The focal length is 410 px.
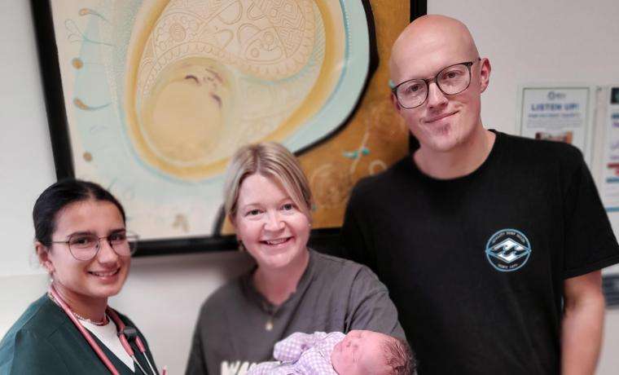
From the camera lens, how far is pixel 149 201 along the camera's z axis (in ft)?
3.68

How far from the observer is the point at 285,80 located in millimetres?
1075

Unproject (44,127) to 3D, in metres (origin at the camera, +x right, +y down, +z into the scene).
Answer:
(-0.66, -0.15, 1.01)

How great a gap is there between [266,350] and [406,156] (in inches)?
25.2

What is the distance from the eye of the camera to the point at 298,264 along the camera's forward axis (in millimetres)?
1071

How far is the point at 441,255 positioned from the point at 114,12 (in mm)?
992

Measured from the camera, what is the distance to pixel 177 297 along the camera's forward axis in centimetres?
116

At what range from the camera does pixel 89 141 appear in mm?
1057

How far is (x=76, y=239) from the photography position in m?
0.85

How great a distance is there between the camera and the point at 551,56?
3.58ft

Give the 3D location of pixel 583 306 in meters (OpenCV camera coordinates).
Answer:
(0.70, 0.30, 1.04)

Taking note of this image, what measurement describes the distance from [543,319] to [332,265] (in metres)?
0.54

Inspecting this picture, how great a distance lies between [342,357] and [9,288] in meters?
0.85

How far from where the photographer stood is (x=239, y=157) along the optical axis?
104 cm

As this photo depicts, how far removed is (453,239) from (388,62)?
48 cm

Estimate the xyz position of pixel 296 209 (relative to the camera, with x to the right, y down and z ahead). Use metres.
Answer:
(-0.03, 0.06, 1.00)

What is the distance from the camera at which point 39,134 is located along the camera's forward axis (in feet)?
3.33

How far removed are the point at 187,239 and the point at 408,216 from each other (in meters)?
0.61
